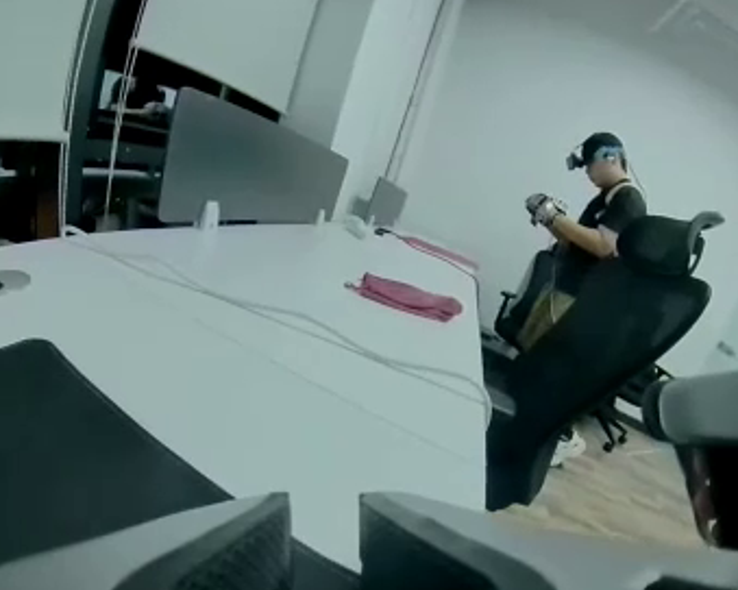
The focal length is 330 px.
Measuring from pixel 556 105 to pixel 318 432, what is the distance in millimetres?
2821

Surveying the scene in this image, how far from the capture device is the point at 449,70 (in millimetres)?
2221

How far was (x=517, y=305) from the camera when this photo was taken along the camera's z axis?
236.7cm

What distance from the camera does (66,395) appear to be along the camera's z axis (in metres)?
0.152

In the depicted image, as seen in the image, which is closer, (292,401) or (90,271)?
(292,401)

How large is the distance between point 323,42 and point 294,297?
119.1 cm

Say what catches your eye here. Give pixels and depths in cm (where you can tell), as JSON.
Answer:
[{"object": "dark office chair", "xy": [604, 342], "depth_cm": 61.7}, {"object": "person", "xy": [593, 212]}]

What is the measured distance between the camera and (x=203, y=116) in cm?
51.6

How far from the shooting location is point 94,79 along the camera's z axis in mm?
487

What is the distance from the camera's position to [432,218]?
2.503m

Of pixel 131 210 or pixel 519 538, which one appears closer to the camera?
pixel 519 538

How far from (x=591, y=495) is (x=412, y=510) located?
7.304ft

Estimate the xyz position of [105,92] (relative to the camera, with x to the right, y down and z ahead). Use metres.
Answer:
(-0.558, -0.473, 0.545)

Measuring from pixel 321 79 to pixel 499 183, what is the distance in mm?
1641

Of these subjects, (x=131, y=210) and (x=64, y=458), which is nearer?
(x=64, y=458)

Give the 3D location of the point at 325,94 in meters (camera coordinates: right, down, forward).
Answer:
(-0.149, -0.771, 1.176)

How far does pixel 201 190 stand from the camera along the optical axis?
588 millimetres

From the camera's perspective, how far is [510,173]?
2328mm
